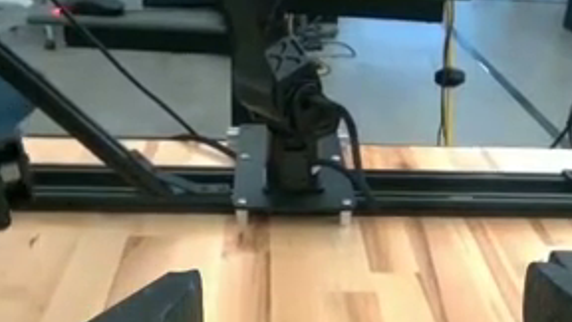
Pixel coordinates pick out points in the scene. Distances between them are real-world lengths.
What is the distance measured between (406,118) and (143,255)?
2.795m

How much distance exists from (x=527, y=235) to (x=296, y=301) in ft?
0.880

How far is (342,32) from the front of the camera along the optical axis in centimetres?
468.0

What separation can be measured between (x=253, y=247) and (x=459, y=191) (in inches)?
9.99

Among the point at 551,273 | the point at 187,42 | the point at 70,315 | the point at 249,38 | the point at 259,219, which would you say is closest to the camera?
the point at 551,273

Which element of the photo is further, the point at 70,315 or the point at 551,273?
the point at 70,315

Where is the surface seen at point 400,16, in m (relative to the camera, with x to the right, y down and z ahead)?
(0.211, -0.263, 1.186)

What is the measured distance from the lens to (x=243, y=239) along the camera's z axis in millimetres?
635

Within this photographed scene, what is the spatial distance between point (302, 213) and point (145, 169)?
0.166m

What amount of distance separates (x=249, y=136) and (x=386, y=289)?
0.299 m

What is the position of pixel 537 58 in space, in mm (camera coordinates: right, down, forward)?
(1691, -684, 4288)

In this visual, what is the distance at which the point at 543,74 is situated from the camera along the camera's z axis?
3.993m

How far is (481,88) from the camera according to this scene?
3724 mm

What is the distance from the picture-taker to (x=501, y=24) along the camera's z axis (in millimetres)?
5053

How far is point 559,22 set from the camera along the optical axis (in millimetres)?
5140

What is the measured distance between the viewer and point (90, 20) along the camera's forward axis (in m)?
1.162

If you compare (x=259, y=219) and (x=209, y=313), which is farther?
(x=259, y=219)

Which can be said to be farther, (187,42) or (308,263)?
(187,42)

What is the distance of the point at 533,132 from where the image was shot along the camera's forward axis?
125.11 inches

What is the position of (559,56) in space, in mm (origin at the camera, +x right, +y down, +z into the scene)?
(1871, -710, 4356)

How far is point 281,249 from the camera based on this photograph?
0.623m

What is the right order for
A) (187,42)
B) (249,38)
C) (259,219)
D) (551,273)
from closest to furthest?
(551,273), (249,38), (259,219), (187,42)

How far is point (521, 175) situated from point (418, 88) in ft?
9.851
